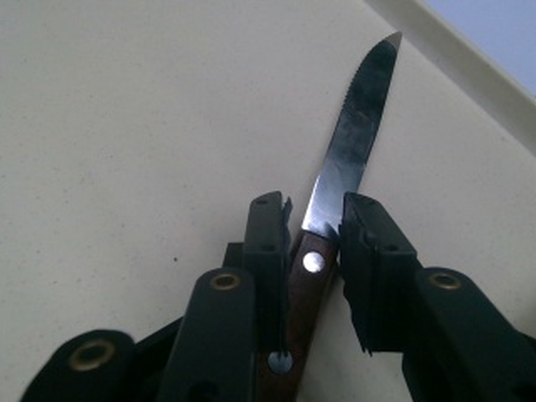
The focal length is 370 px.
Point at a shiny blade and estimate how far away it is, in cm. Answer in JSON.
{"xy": [339, 178], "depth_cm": 11.3}
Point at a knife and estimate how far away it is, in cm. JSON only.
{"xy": [280, 364], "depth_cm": 8.2}
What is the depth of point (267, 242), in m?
0.07
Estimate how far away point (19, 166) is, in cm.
11.4
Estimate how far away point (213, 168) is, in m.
0.12
